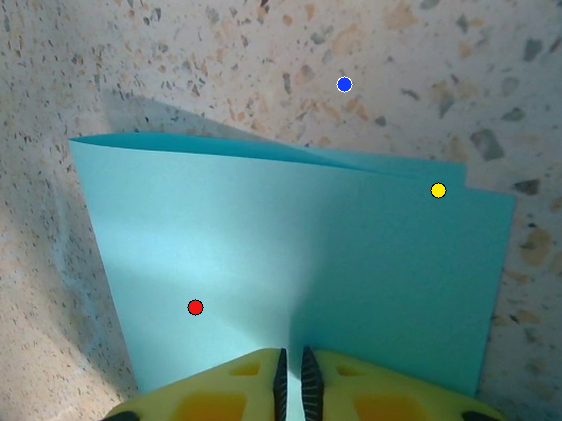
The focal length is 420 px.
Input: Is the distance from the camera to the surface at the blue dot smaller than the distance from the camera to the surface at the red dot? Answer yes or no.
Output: yes
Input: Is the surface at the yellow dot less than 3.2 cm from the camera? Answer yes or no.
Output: no
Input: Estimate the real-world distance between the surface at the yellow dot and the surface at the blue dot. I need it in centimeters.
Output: 2.3 cm
